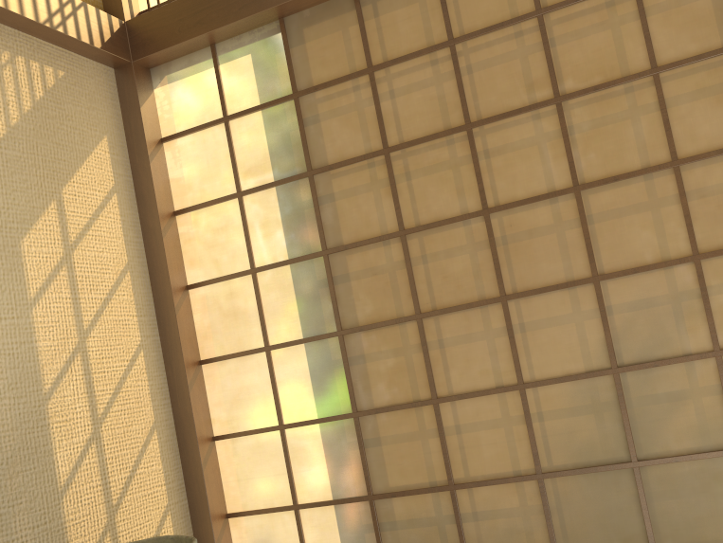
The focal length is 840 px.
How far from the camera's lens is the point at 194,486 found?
261 cm

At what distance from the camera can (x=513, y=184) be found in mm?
2358

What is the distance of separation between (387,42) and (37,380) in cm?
137

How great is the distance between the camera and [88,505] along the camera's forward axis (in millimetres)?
2220

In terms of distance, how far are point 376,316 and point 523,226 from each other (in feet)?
1.66

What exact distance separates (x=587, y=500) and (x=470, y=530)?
34 cm

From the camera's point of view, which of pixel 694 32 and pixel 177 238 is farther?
pixel 177 238

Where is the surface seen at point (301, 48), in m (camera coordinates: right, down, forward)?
(-0.18, -0.69, 2.63)

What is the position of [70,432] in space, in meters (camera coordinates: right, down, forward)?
(-0.78, 0.43, 2.22)

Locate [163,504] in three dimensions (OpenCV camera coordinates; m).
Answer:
(-0.60, 0.70, 2.51)

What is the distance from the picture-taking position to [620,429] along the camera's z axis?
2220 millimetres

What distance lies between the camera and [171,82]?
2.81 metres

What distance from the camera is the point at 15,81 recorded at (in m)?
2.34

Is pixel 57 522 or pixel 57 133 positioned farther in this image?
pixel 57 133

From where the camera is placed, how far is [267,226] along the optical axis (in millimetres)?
2650

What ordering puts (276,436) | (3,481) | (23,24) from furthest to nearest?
1. (276,436)
2. (23,24)
3. (3,481)

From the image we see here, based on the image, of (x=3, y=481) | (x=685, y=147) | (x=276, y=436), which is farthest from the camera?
(x=276, y=436)

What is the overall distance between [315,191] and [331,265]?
0.76ft

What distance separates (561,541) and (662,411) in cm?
45

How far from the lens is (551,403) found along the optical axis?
2.29 meters

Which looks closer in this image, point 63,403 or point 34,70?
point 63,403

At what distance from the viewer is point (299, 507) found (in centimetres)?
256

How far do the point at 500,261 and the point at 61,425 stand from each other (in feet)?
4.17
